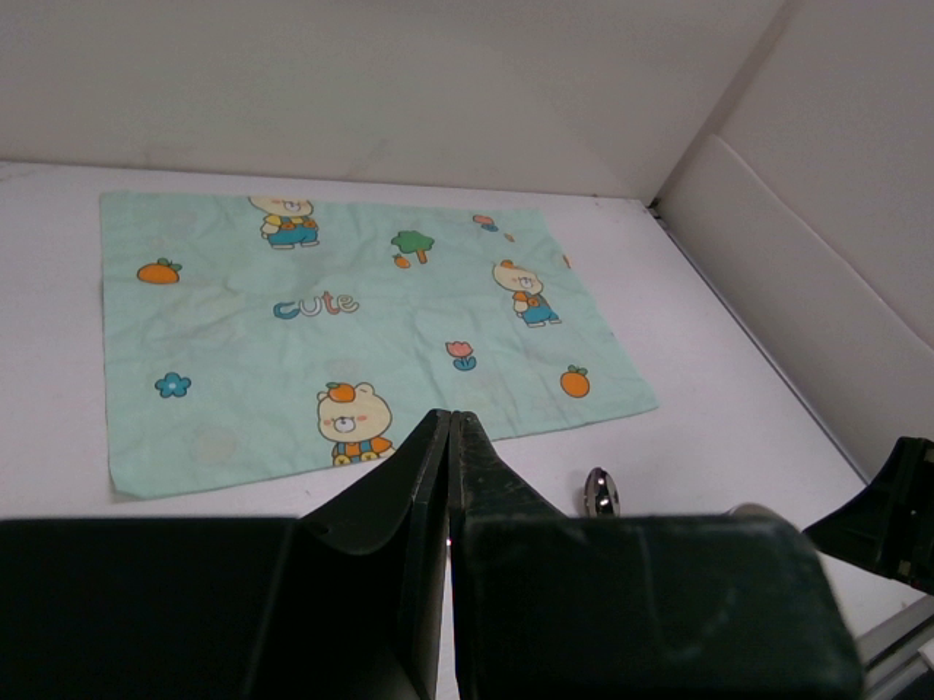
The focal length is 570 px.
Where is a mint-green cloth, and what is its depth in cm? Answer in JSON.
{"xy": [222, 365], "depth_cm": 50.7}
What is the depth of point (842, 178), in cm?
77.0
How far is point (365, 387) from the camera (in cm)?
54.7
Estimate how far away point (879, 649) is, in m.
0.570
